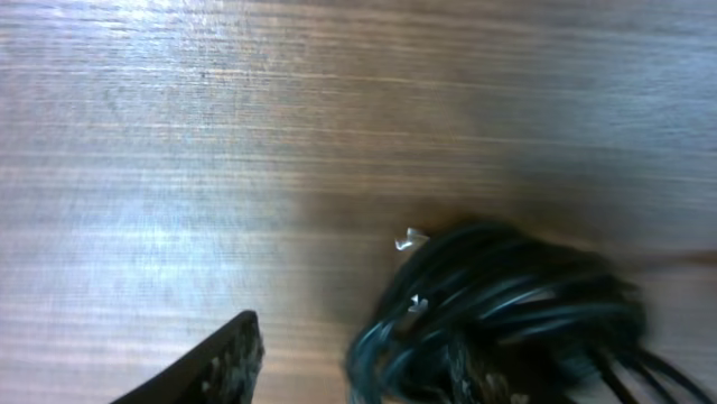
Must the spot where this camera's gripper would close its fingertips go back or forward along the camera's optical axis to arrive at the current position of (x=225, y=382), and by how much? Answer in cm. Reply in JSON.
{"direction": "back", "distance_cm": 2.2}

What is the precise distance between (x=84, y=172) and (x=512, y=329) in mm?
136

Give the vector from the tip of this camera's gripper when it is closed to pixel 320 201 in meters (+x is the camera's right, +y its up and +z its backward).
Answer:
(-0.011, 0.034, -0.020)

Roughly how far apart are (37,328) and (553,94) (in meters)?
0.194

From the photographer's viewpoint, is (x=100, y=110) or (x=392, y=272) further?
(x=392, y=272)

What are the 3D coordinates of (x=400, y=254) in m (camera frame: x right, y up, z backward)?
(0.014, -0.017, -0.124)

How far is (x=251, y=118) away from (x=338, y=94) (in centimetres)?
2.6

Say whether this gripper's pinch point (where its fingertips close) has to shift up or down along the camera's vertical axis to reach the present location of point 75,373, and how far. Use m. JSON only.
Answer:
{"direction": "down", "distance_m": 0.034}

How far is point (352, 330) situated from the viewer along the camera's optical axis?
0.456ft

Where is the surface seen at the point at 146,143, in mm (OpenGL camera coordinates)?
(-62, 17, -105)

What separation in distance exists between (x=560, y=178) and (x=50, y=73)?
0.150 metres

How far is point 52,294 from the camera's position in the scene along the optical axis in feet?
0.417

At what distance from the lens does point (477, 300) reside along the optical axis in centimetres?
10.6

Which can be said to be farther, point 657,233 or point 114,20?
point 657,233

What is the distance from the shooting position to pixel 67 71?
9.6cm

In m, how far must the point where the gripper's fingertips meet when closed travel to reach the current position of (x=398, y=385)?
0.033

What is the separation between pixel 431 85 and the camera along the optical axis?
3.98 inches

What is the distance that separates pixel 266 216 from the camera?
11.7 cm

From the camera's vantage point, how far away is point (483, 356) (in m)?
0.071

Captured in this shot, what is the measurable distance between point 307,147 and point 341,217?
2.5 centimetres

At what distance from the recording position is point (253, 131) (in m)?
0.105

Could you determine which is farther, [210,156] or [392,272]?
[392,272]

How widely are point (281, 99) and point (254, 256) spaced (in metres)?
0.054

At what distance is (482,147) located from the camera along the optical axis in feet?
0.359

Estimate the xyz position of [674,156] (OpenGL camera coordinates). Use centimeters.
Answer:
(9.9, 1.5, -11.3)
